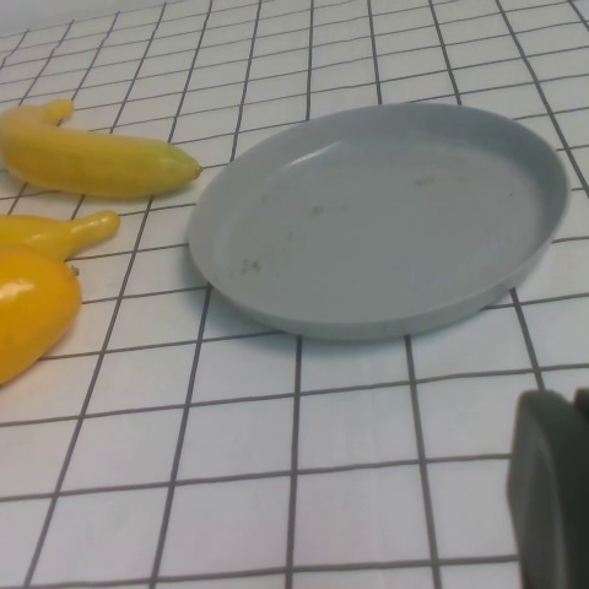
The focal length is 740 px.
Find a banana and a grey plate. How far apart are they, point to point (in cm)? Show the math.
Banana: pixel (54, 158), depth ≈ 45.7 cm
Grey plate: pixel (377, 221), depth ≈ 38.9 cm
Offset across the image ≈ 19.5 cm
Depth offset = 45.7 - 38.9 = 6.8 cm
Straight-line distance = sqrt(offset across the image^2 + depth offset^2) = sqrt(19.5^2 + 6.8^2) = 20.7 cm
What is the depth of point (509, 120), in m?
0.404
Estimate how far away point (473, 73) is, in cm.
49.5
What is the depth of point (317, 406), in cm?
30.7
